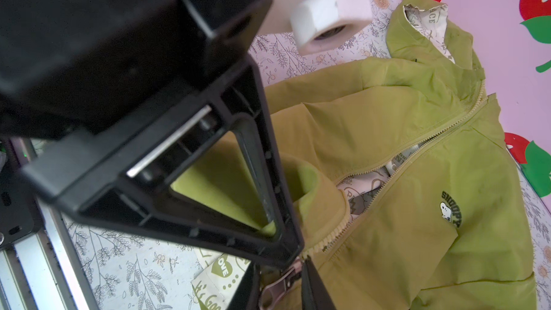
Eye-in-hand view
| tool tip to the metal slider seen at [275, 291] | 0.009 meters |
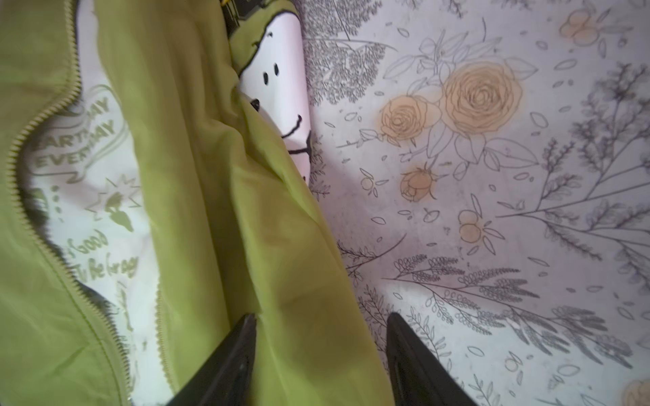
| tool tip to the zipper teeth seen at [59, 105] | 0.206 meters |
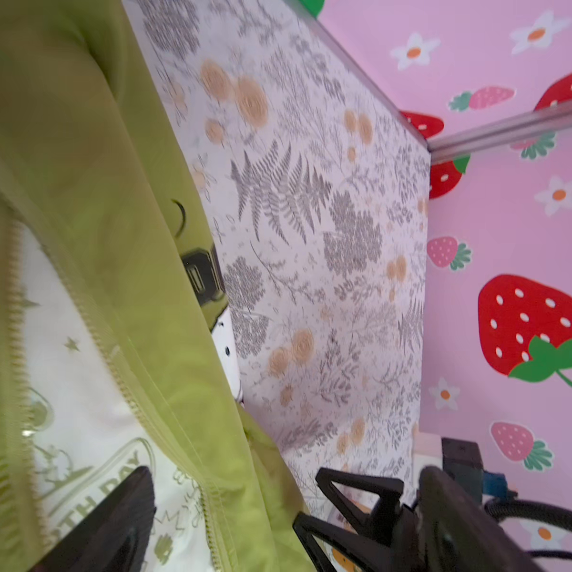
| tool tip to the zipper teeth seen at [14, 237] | 0.146 meters |
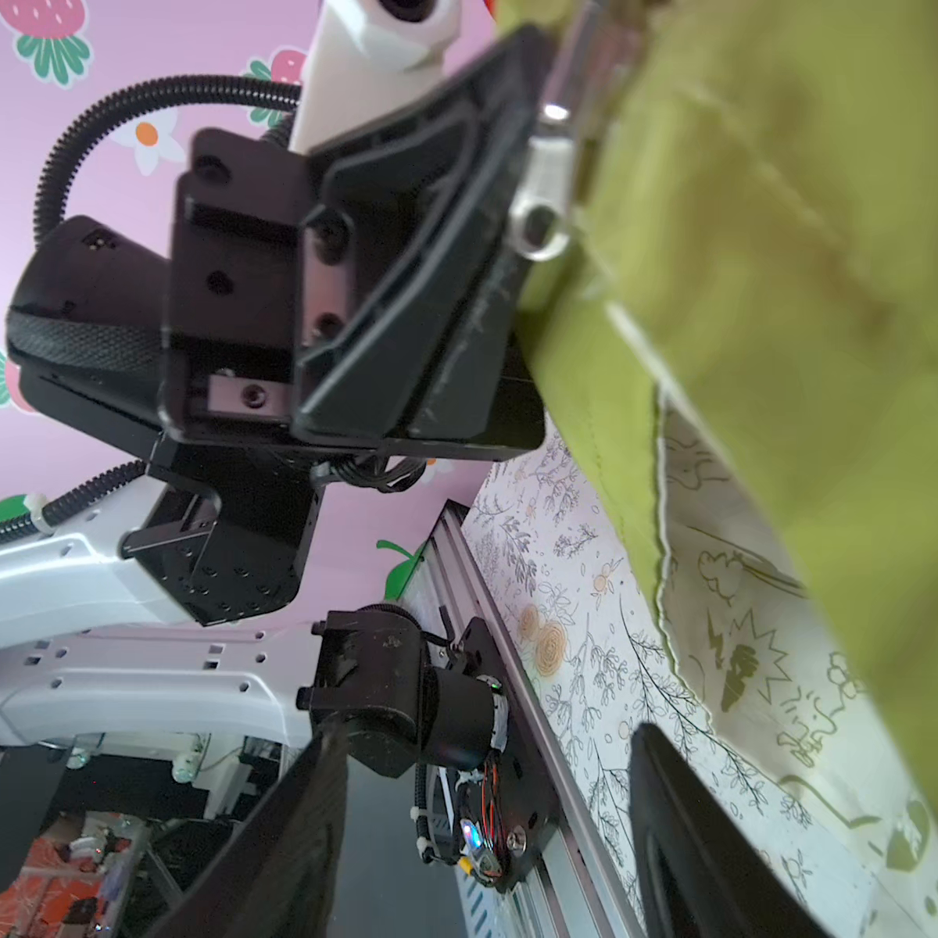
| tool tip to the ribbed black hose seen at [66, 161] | 0.189 meters |
